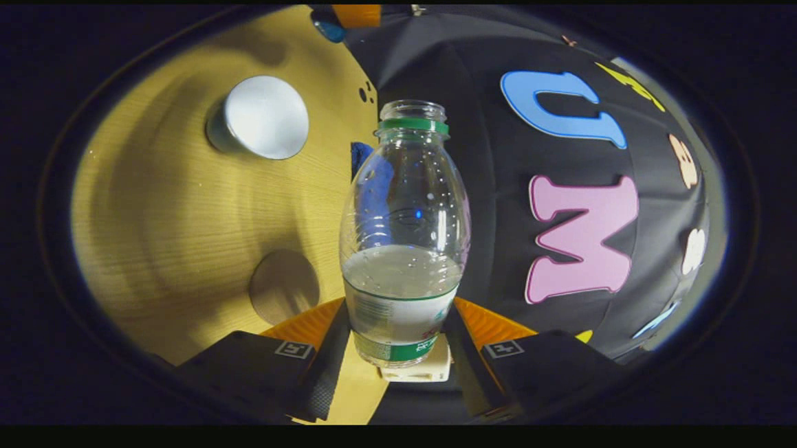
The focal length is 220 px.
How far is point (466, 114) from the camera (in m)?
0.475
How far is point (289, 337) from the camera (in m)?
0.083
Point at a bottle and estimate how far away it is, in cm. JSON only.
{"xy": [406, 207], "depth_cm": 9.1}
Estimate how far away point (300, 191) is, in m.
0.207
